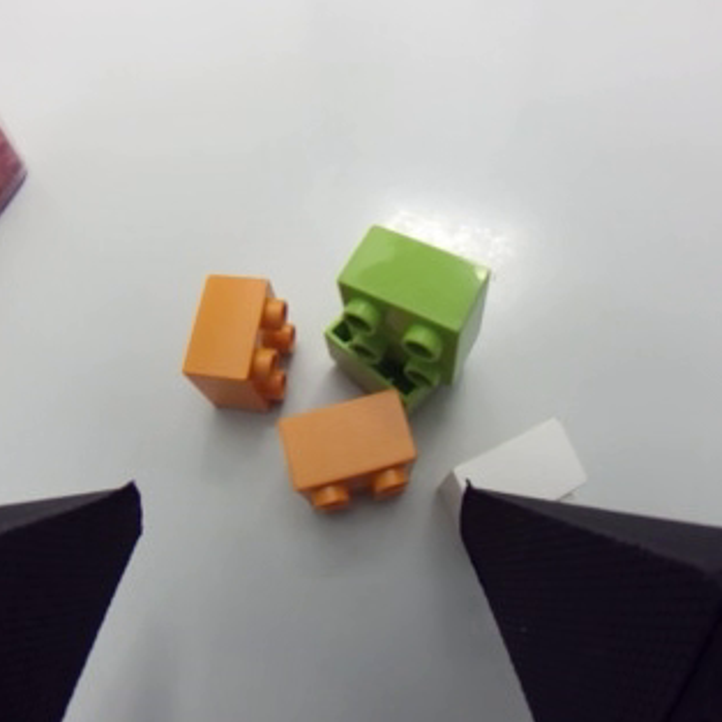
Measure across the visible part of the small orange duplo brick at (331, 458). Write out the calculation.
Physical size ≈ 3.1 cm
Edges: (288, 470), (409, 438)
Apparent size = √((409 − 288)² + (470 − 438)²) = 125 px
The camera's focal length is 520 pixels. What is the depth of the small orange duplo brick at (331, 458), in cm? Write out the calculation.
Distance from the camera = focal length × physical size ÷ apparent size = 520 × 3.1 ÷ 125 = 12.9 cm
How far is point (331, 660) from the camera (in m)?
0.136
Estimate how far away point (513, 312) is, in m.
0.167
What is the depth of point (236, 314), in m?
0.145
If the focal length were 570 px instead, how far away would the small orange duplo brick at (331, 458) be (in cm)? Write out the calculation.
Distance from the camera = focal length × physical size ÷ apparent size = 570 × 3.1 ÷ 125 = 14.1 cm
